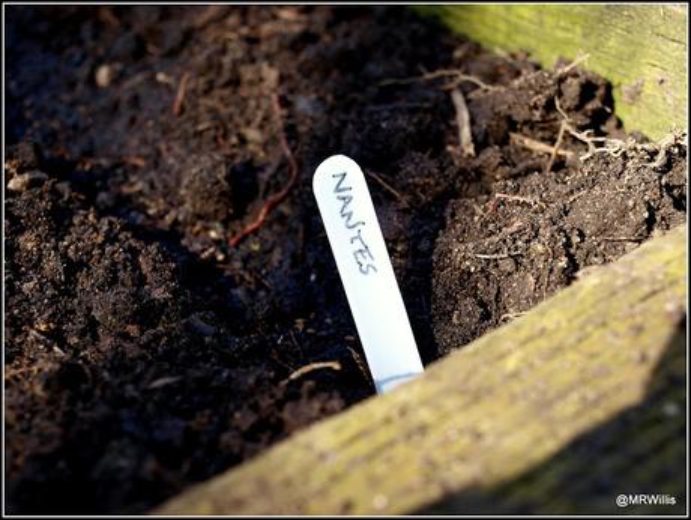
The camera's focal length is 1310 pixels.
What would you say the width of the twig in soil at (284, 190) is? 3 mm
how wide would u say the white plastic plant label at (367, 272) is 17 mm
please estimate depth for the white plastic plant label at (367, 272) 460 mm
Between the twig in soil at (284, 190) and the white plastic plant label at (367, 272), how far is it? 128 mm
